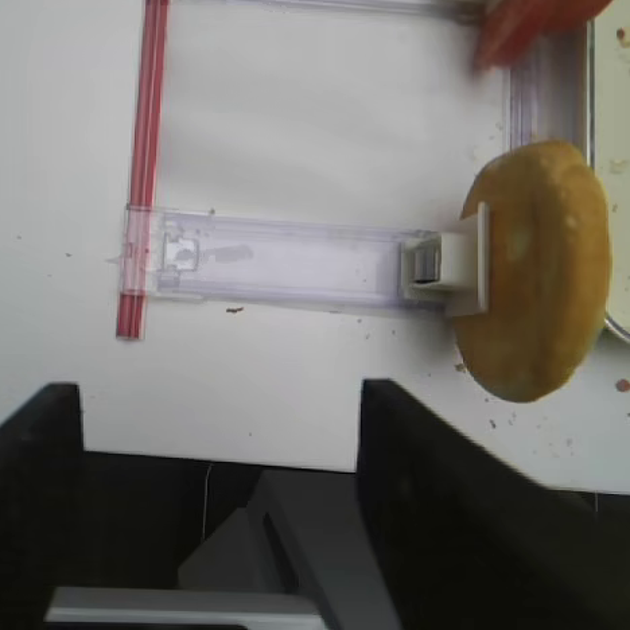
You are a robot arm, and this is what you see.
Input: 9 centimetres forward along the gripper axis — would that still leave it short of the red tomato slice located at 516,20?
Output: Yep.
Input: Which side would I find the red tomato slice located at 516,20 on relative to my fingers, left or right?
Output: right
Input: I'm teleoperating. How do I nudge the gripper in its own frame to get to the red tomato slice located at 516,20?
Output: Right by 11.7 centimetres, up by 6.8 centimetres, forward by 17.3 centimetres.
